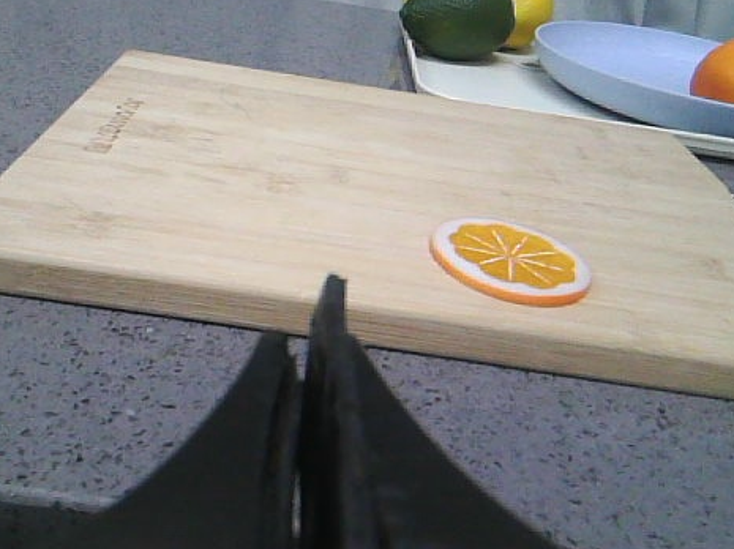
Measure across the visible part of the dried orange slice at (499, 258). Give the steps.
Physical size ≈ 5.7 cm
Endpoints: (432, 242), (589, 281)
Size in pixels = √((589 − 432)² + (281 − 242)²) = 162 px
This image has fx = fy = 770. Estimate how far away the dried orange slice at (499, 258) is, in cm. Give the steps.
Distance from the camera = focal length × physical size / size in pixels = 770 × 5.7 / 162 = 27.1 cm
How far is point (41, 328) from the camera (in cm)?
24.4
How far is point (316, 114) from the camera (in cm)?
41.1
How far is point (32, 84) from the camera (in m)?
0.439
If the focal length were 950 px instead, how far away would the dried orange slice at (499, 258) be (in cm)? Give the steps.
Distance from the camera = focal length × physical size / size in pixels = 950 × 5.7 / 162 = 33.4 cm
